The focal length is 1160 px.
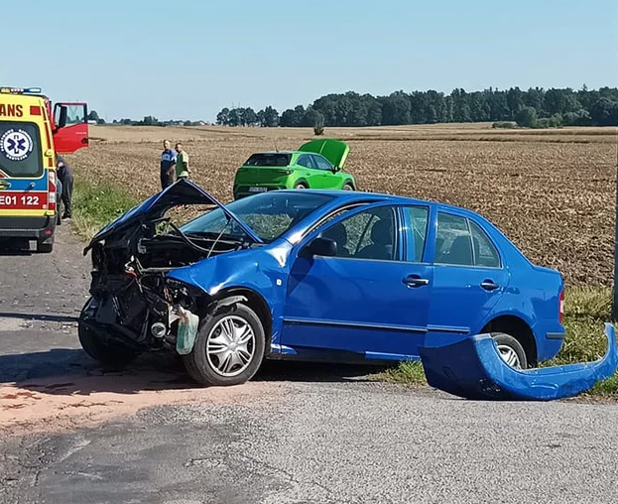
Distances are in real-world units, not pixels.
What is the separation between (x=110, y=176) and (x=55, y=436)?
125 feet

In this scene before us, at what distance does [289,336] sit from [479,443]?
2258mm

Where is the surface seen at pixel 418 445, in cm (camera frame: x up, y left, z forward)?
(-110, -62, 661)

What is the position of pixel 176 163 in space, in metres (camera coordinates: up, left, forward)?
(2.25, 3.37, 29.31)

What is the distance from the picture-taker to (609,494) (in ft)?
18.9

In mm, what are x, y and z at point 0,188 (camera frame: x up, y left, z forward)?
(997, 4799, 17894)

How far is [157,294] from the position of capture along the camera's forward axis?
8.16 m

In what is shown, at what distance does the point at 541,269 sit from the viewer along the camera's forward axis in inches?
385

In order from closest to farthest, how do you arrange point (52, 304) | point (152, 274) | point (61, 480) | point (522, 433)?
point (61, 480)
point (522, 433)
point (152, 274)
point (52, 304)

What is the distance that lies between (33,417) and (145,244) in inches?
81.9

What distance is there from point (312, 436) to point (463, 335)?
272 centimetres

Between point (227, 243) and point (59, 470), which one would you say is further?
point (227, 243)

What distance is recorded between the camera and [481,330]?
30.5 ft

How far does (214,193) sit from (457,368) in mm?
27310

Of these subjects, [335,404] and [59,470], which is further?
[335,404]

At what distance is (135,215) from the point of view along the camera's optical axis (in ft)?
29.3

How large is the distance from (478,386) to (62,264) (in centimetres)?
1006

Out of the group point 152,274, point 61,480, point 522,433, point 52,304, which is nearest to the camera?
point 61,480

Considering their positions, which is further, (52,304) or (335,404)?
(52,304)

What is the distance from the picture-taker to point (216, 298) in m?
8.18

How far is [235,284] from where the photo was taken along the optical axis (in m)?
8.25

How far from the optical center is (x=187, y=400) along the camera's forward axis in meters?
7.75

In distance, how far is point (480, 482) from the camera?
5.92 metres
